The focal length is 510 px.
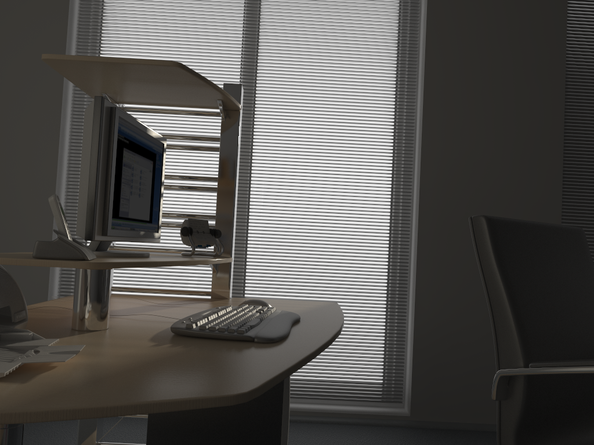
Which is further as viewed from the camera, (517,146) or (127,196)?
(517,146)

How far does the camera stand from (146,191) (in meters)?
1.64

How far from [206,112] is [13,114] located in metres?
1.47

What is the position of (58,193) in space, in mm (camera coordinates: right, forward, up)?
(-1323, 2852, 162)

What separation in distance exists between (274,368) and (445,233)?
7.01ft

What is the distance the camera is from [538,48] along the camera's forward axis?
9.53 ft

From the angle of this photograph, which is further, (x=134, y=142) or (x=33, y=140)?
(x=33, y=140)

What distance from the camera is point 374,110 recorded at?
2962mm

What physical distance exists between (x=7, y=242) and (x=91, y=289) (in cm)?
199

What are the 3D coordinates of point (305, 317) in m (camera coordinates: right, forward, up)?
(0.03, 1.57, -0.29)

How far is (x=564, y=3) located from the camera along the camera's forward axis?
2.92 meters

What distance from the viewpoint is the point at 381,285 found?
2.90 metres

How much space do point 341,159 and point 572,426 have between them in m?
2.01

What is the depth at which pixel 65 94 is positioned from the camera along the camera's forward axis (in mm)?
2876

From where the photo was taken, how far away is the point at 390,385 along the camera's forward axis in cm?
297

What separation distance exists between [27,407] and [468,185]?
2610mm

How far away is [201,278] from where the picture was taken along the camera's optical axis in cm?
300

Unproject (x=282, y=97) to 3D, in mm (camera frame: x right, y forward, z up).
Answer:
(-88, 3053, 742)

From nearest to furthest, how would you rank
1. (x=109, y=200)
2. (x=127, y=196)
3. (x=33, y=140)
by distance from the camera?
1. (x=109, y=200)
2. (x=127, y=196)
3. (x=33, y=140)

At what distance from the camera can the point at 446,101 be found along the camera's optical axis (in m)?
2.88

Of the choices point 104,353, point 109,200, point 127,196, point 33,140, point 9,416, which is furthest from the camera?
point 33,140

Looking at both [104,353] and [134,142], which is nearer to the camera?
[104,353]

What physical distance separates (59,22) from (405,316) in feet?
8.30
